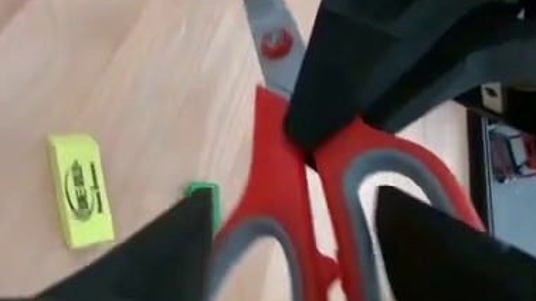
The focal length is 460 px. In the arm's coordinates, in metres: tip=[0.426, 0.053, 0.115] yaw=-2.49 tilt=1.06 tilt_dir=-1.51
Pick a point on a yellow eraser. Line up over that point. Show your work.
Yellow eraser: at (85, 216)
Where the gripper would land: (286, 206)
Offset right in the image ≈ 0.003 m
Offset up in the image ≈ 0.018 m (as if seen from straight overhead; perspective puts the point's pixel below the landing spot)
Image right, in the arm's axes = (cos(yaw), sin(yaw)) = (cos(-2.49), sin(-2.49)) = (-0.795, -0.606)
Image up, in the arm's axes = (-sin(yaw), cos(yaw)) = (0.606, -0.795)
Move = offset right × image right + offset up × image up = 0.003 × (-0.795, -0.606) + 0.018 × (0.606, -0.795) = (0.009, -0.016) m
Target = tip + move = (0.426, 0.053) + (0.009, -0.016) = (0.435, 0.037) m
Distance to move = √(0.009² + (-0.016)²) = 0.018 m
Lined up before moving (within 0.02 m)? 0.018 < 0.02, so yes
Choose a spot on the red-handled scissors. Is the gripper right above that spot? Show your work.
Red-handled scissors: at (366, 151)
Where the gripper would land: (286, 206)
Offset right in the image ≈ 0.010 m
Offset up in the image ≈ 0.012 m
Image right, in the arm's axes = (cos(yaw), sin(yaw)) = (cos(-2.49), sin(-2.49)) = (-0.795, -0.606)
Image up, in the arm's axes = (-sin(yaw), cos(yaw)) = (0.606, -0.795)
Move = offset right × image right + offset up × image up = 0.010 × (-0.795, -0.606) + 0.012 × (0.606, -0.795) = (-0.001, -0.016) m
Target = tip + move = (0.426, 0.053) + (-0.001, -0.016) = (0.425, 0.037) m
Distance to move = √((-0.001)² + (-0.016)²) = 0.016 m
Lined up (within 0.02 m)? 0.016 < 0.02, so yes
